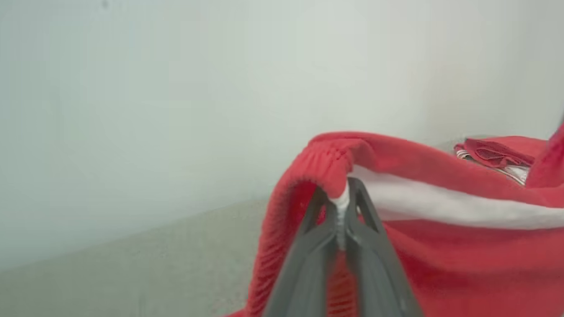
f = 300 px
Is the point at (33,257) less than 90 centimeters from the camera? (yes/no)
yes
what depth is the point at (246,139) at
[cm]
around 56.8 centimeters
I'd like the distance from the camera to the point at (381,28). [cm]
around 60.8 centimeters
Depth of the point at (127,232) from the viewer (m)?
around 0.534 meters
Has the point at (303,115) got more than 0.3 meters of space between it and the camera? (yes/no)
yes
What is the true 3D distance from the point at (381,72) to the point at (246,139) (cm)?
around 32.8 centimeters
